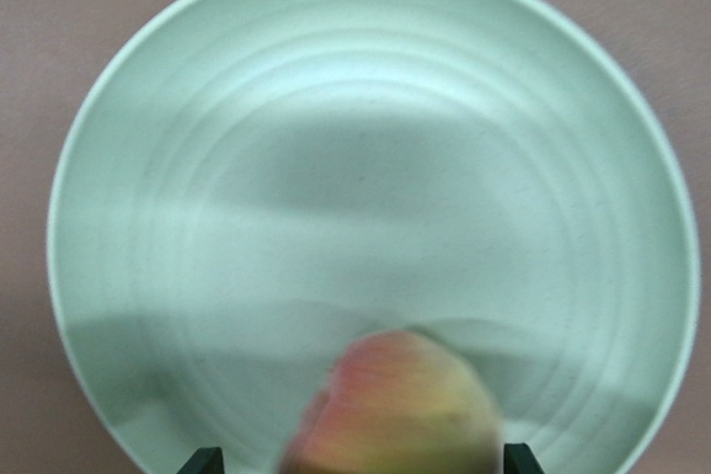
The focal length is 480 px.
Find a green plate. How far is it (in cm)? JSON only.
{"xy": [370, 179], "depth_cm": 16.6}
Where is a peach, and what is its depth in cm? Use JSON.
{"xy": [391, 453], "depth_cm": 14.8}
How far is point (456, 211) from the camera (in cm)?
16.6
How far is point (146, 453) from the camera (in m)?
0.193
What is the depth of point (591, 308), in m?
0.165
